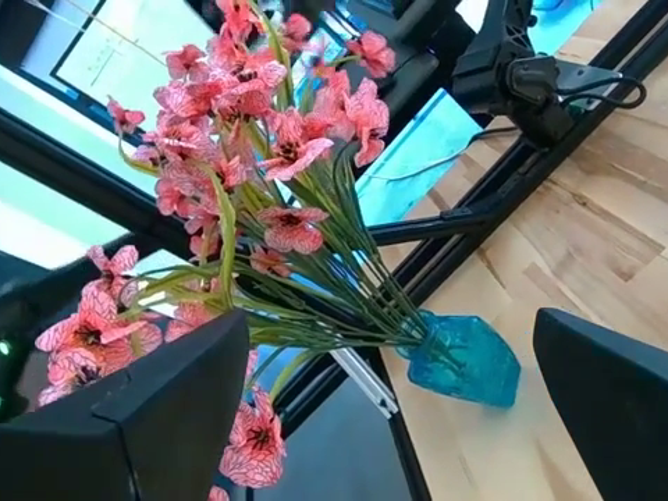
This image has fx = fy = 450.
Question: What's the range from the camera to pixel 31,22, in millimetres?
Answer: Somewhere near 2905 millimetres.

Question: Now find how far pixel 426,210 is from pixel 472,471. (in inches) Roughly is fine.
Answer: My estimate is 16 inches.

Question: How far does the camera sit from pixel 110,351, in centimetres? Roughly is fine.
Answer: Maybe 17 centimetres.

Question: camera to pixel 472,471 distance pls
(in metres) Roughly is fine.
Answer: About 0.42 metres.

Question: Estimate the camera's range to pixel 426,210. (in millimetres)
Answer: Close to 705 millimetres.

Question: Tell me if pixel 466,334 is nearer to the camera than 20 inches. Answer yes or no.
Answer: Yes

